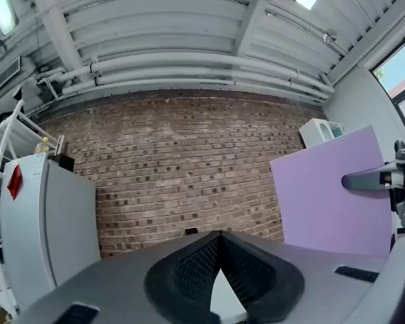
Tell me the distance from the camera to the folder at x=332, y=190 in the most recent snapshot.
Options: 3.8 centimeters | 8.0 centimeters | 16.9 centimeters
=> 16.9 centimeters
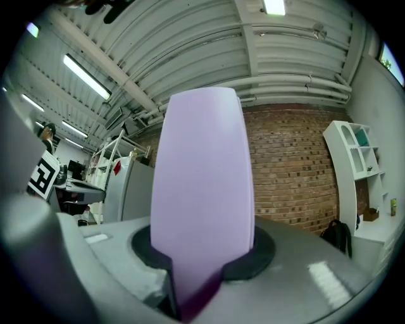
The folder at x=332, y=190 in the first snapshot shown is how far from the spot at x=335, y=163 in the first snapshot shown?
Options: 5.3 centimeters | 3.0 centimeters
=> 5.3 centimeters
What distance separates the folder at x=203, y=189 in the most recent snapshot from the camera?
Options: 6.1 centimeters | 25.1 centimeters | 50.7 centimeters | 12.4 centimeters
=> 6.1 centimeters
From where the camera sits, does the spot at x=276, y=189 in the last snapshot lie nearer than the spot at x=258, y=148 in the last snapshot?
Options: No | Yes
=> Yes
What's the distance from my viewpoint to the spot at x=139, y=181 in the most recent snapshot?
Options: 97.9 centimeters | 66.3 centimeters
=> 97.9 centimeters
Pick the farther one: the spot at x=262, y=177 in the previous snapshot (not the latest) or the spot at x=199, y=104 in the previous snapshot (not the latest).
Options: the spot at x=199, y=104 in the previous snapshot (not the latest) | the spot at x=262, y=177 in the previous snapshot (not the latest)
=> the spot at x=199, y=104 in the previous snapshot (not the latest)
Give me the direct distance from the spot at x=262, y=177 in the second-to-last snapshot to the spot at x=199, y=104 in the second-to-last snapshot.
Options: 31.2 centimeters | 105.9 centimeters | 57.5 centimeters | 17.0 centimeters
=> 105.9 centimeters
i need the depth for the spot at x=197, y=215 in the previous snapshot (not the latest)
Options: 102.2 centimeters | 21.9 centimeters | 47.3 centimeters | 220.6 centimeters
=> 102.2 centimeters
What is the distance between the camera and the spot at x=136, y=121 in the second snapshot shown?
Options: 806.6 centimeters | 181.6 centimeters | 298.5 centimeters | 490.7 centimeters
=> 181.6 centimeters
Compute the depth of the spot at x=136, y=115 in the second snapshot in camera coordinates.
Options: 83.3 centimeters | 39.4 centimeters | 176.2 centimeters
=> 176.2 centimeters
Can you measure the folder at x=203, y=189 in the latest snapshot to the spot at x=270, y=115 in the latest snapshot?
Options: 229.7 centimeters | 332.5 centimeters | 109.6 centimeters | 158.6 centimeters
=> 158.6 centimeters
